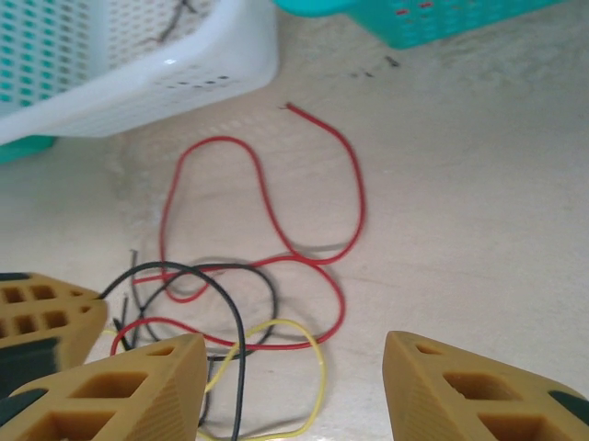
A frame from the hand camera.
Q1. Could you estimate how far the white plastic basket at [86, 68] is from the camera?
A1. Close to 0.339 m.

